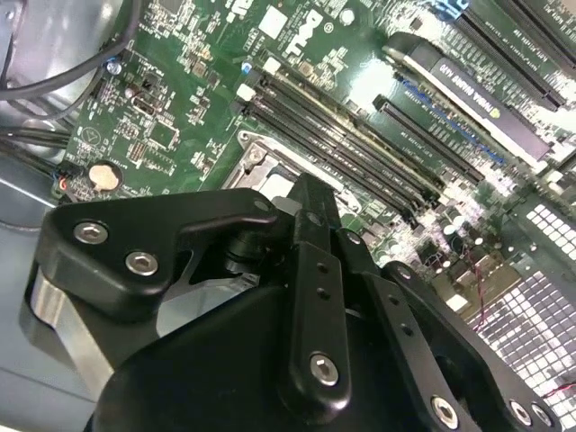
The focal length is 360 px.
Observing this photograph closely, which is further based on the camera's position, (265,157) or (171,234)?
(265,157)

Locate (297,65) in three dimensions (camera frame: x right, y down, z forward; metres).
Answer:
(0.007, -0.090, 0.215)

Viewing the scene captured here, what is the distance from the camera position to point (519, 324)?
24.4 centimetres

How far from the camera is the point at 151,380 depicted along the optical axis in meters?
0.055

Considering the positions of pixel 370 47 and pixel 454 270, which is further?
pixel 454 270

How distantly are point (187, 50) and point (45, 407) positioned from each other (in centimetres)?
20.3

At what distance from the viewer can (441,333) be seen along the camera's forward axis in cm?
9.8

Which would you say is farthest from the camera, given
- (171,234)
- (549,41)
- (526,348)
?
(526,348)

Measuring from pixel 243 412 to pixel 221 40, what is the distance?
0.673 feet

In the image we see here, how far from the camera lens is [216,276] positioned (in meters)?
0.106

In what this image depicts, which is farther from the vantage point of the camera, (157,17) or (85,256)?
(157,17)

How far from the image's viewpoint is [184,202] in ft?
0.313

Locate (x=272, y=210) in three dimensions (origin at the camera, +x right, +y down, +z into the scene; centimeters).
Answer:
(-0.5, -0.1, 11.4)

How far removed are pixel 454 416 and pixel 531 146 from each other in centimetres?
14.7

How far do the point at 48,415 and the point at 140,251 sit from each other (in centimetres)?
15.0

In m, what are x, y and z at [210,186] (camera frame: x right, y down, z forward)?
(-0.055, -0.020, 0.258)

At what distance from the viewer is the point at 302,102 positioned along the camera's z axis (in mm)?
223

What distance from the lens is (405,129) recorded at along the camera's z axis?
8.91 inches

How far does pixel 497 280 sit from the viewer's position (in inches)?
10.48

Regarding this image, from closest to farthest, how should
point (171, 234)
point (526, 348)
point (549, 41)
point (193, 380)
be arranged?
point (193, 380), point (171, 234), point (549, 41), point (526, 348)

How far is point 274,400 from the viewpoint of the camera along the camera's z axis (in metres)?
0.061

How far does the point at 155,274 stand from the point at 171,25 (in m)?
0.186

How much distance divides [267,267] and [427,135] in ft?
0.535
